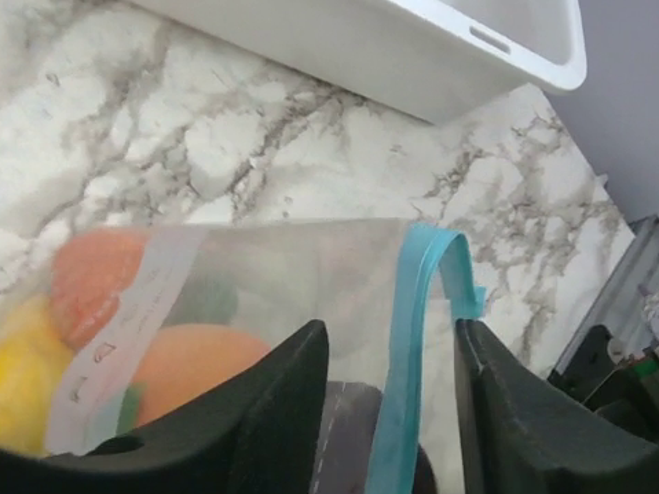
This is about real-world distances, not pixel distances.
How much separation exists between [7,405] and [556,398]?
0.849 ft

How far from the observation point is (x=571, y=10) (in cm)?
46.3

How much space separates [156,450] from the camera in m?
0.07

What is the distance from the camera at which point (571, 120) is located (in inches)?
27.87

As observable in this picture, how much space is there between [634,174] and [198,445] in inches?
29.18

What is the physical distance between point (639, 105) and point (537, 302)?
0.28m

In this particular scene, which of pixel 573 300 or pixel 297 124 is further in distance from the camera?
pixel 573 300

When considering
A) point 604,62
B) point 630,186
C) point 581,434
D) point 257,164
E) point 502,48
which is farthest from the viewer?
point 630,186

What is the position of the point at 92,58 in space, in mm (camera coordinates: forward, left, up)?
(412, 150, 122)

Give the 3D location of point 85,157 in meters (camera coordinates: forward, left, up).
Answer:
(0.392, 0.147, 0.055)

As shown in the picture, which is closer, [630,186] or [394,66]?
[394,66]

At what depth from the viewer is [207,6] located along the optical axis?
416mm

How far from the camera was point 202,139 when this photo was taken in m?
0.43

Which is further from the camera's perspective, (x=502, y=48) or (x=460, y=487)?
(x=460, y=487)

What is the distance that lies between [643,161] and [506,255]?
0.865 ft

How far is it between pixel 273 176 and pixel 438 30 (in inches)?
6.29

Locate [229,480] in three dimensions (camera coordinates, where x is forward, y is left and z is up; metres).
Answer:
(0.076, 0.012, -0.029)

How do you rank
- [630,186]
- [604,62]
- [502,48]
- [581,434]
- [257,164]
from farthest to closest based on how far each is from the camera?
[630,186]
[604,62]
[257,164]
[502,48]
[581,434]

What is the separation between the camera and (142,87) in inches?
16.67

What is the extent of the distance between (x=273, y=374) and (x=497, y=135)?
54.4 cm

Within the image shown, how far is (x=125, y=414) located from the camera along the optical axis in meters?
0.23

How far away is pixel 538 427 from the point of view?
0.08m

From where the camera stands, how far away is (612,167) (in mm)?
706
